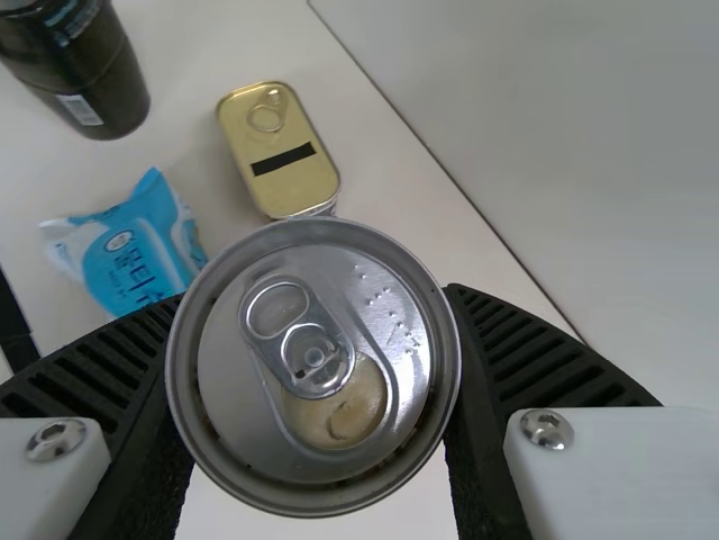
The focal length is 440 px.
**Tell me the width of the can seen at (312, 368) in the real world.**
5.7 cm

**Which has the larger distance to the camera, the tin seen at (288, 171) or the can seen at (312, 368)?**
the tin

